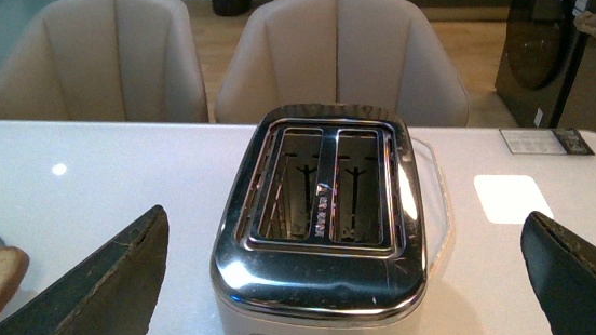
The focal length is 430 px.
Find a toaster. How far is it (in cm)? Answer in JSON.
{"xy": [320, 256], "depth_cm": 29.7}
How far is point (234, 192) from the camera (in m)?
0.357
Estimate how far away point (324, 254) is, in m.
0.298
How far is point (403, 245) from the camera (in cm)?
30.6
